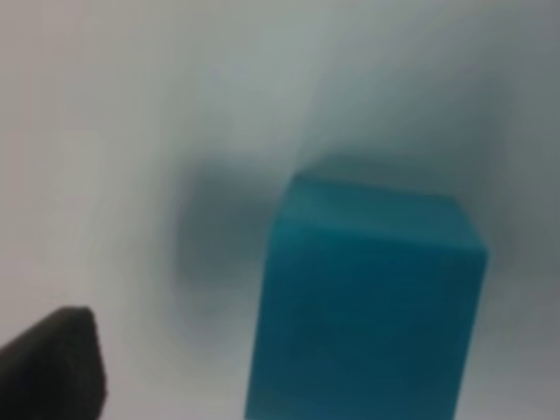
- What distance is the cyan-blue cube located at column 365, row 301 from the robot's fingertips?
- 1.2 cm
